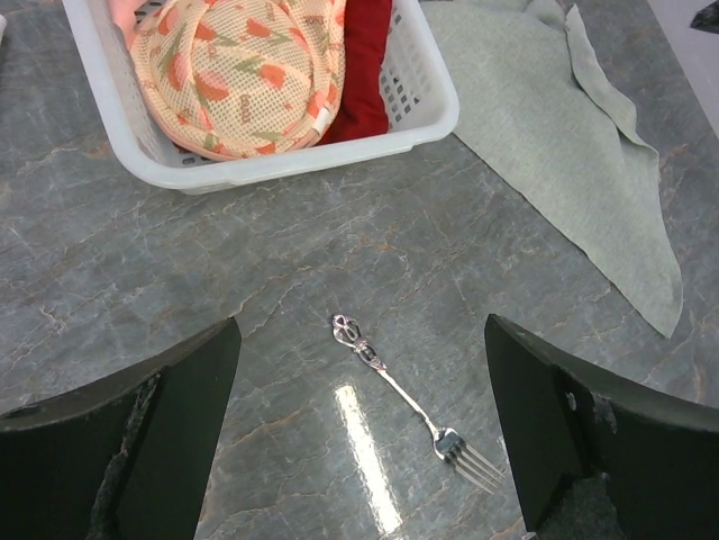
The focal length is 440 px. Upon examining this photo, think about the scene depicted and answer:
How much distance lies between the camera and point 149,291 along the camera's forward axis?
345 mm

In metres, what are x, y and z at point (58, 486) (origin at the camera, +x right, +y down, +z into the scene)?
(-0.044, 0.031, 0.062)

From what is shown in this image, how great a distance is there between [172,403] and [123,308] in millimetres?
277

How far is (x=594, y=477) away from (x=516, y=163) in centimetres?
48.9

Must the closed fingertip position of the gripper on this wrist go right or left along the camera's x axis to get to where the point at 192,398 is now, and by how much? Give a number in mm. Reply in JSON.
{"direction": "left", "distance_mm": 42}

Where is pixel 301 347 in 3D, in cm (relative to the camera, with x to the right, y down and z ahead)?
(-5.4, 6.4, 37.5)

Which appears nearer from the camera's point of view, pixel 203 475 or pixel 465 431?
pixel 203 475

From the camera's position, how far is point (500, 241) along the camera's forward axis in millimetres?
479

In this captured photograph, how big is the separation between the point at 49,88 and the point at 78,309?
19.0 cm

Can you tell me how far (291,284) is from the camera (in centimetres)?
38.6

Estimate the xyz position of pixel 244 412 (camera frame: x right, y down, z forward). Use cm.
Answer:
(-9.5, 11.0, 34.5)

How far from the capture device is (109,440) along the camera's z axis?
7.4cm

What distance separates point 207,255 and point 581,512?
33.9 cm

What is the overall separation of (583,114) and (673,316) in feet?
0.92

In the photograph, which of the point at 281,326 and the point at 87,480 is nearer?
the point at 87,480

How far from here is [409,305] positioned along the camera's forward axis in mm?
420

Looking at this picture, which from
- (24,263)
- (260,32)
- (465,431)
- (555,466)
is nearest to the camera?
(555,466)

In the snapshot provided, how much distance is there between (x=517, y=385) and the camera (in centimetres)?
11.6

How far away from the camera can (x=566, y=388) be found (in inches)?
3.46

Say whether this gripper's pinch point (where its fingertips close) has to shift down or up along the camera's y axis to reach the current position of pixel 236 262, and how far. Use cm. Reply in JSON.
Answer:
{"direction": "up", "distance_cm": 2.6}

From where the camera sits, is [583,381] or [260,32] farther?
[260,32]

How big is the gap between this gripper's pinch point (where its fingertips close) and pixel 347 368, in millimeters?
243

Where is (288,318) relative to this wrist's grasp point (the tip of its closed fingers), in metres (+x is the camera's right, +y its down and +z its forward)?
(-0.065, 0.022, 0.228)

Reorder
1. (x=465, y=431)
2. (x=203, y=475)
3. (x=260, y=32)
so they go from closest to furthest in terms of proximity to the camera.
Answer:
1. (x=203, y=475)
2. (x=260, y=32)
3. (x=465, y=431)

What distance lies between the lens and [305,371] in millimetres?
370

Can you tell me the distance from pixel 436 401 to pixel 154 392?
0.34 m

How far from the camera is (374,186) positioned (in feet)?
1.45
